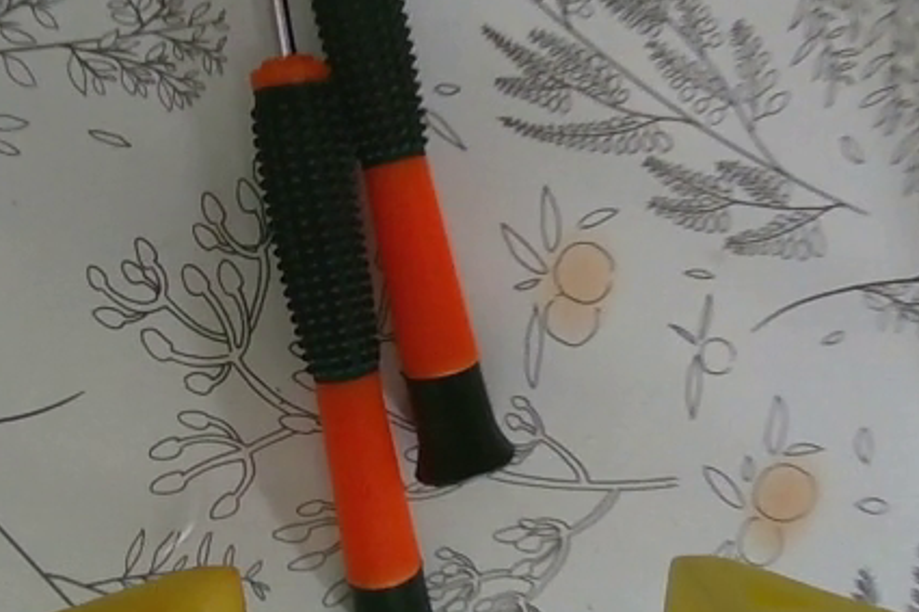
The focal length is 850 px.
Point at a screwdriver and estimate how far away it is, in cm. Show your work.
Pixel: (297, 130)
Edge pixels: (273, 240), (360, 224)
Size in the image = √((360 - 273)² + (240 - 224)²) = 88 px
Real size ≈ 1.3 cm
Distance = focal length · real size / size in the image = 850 · 1.3 / 88 = 12.6 cm
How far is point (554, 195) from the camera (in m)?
0.138
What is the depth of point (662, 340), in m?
0.145
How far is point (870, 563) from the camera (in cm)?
16.0
